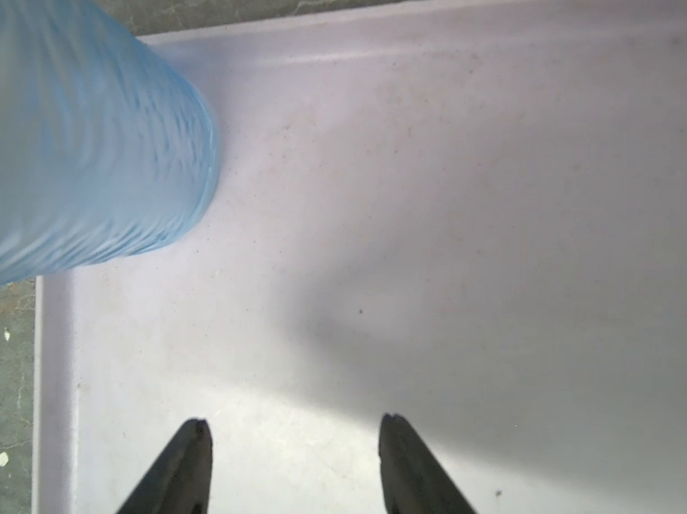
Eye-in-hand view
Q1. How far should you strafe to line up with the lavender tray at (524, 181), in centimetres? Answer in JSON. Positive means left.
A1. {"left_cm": -7.0}

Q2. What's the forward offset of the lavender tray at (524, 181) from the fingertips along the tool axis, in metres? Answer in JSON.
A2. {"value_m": 0.042}

